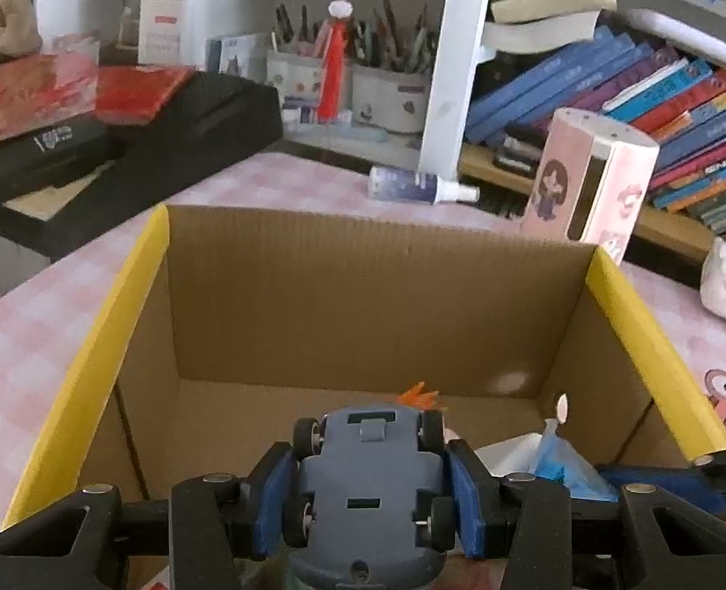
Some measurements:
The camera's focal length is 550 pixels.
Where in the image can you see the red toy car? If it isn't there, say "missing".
missing
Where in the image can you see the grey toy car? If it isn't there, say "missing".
(368, 487)
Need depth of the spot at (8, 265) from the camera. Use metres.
Somewhere near 1.14 meters.
